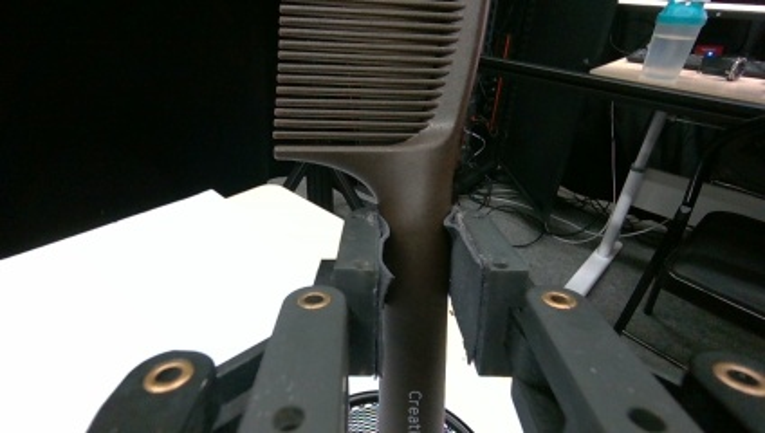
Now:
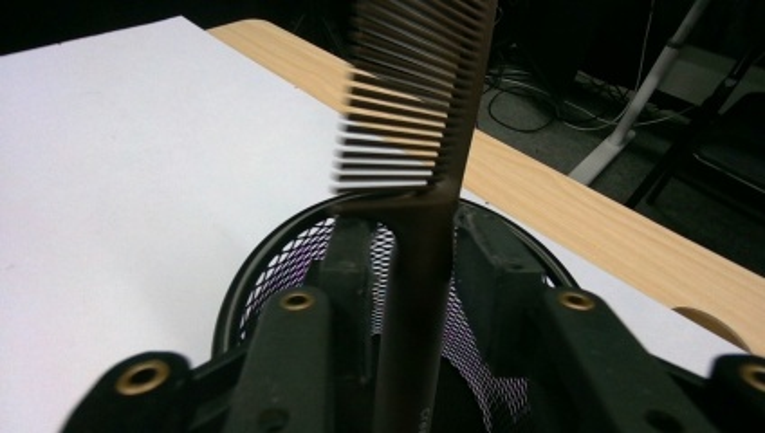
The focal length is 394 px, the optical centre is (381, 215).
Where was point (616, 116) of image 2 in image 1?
[601, 228]
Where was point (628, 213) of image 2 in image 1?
hidden
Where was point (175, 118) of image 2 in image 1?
[205, 286]
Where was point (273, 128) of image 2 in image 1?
[284, 293]
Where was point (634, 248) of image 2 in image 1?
hidden
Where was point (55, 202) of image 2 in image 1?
[106, 373]
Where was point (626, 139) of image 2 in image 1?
[614, 250]
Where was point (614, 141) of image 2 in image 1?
[602, 253]
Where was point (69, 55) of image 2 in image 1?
[122, 231]
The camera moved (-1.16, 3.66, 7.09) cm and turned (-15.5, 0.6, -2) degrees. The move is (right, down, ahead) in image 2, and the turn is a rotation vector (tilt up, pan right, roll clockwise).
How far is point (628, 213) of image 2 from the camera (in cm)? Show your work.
Same point in image 1: hidden, so can't triangulate
Depth: about 29.2 cm
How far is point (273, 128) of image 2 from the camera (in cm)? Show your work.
Same point in image 1: (284, 293)
Lens distortion: small
Corrected for the turn = (284, 293) rotated by (15.5, -0.6, 2) degrees = (280, 182)
Parallax in y = 182 - 128 = 54 px
Pixels from centre = 182 - 215 = -33 px
Depth = (focal length * move down - pixels from centre * move ahead) / parallax = (394 * 3.66 - (-33) * 7.09) / 54 = (1442.04 - (-233.97)) / 54 = 1676.01 / 54 = 31.0 cm
